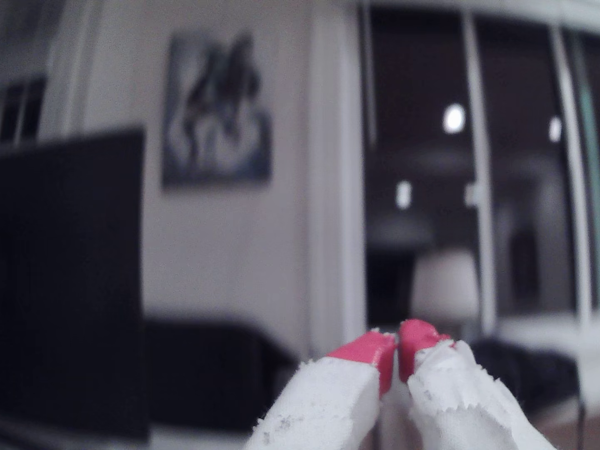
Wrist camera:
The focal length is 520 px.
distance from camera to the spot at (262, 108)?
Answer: 0.856 metres.
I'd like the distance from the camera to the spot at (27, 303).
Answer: 0.436 metres.
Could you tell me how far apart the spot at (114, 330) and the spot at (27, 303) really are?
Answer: 0.115 metres.
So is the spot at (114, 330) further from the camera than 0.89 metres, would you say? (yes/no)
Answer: No.
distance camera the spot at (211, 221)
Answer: 0.838 metres.
